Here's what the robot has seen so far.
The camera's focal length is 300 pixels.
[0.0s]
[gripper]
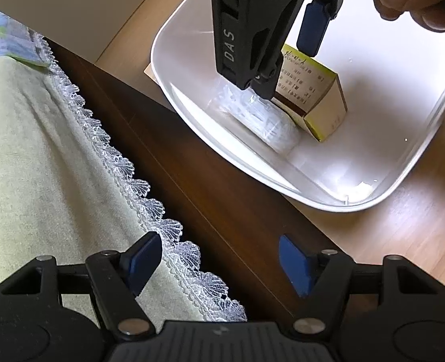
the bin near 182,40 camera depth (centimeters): 25.5
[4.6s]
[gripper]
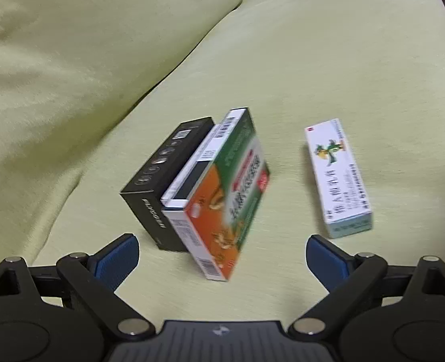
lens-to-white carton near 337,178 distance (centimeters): 24.7
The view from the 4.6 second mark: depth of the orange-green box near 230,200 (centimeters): 25.2
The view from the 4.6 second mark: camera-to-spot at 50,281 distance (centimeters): 8.4
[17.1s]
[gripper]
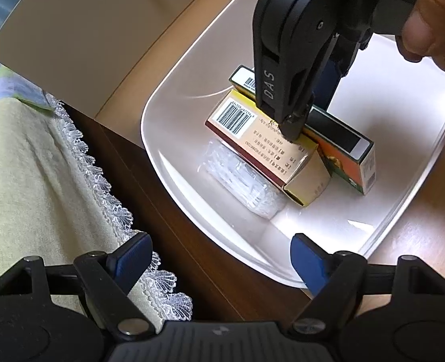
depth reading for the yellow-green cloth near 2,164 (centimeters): 35.9
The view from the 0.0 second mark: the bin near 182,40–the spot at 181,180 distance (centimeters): 37.7
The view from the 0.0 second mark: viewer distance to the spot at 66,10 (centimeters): 28.6
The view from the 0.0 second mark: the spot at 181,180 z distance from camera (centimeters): 60.6
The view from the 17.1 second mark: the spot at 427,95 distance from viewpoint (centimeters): 24.6
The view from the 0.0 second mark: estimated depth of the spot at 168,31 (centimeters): 24.2
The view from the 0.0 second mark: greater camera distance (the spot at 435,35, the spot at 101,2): spot at 101,2
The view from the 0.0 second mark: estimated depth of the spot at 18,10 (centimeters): 24.6
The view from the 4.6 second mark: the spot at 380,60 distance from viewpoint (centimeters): 35.8
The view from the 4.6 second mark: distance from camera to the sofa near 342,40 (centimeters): 42.6
